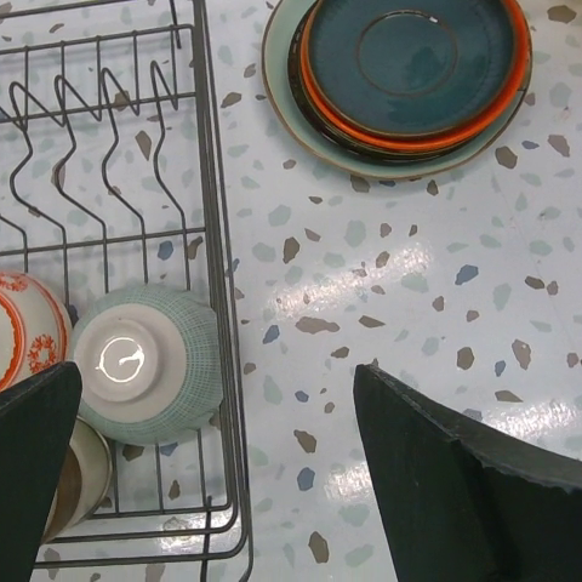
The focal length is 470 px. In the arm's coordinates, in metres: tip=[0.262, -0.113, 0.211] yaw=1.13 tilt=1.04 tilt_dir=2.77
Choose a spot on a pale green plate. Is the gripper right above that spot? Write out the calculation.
Pale green plate: pixel (278, 51)
Spot straight below the gripper: (256, 380)
Gap right in the image ≈ 0.020 m
Gap up in the image ≈ 0.247 m
Image right, in the arm's axes = (cos(yaw), sin(yaw)) = (cos(1.13), sin(1.13)) = (0.427, 0.904)
Image up, in the arm's axes = (-sin(yaw), cos(yaw)) = (-0.904, 0.427)
Move = gap right × image right + gap up × image up = 0.020 × (0.427, 0.904) + 0.247 × (-0.904, 0.427) = (-0.215, 0.124) m
New position = tip + move = (0.262, -0.113) + (-0.215, 0.124) = (0.047, 0.011) m
Length of the move = √((-0.215)² + 0.124²) = 0.248 m
Lined up (within 0.02 m)? 0.248 ≥ 0.02, so no
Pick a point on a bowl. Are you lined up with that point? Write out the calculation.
Bowl: pixel (146, 352)
Spot straight below the gripper: (256, 380)
Gap right in the image ≈ -0.058 m
Gap up in the image ≈ 0.015 m
Image right, in the arm's axes = (cos(yaw), sin(yaw)) = (cos(1.13), sin(1.13)) = (0.427, 0.904)
Image up, in the arm's axes = (-sin(yaw), cos(yaw)) = (-0.904, 0.427)
Move = gap right × image right + gap up × image up = -0.058 × (0.427, 0.904) + 0.015 × (-0.904, 0.427) = (-0.038, -0.046) m
New position = tip + move = (0.262, -0.113) + (-0.038, -0.046) = (0.224, -0.159) m
Length of the move = √((-0.038)² + (-0.046)²) = 0.060 m
Lined up (within 0.02 m)? 0.060 ≥ 0.02, so no
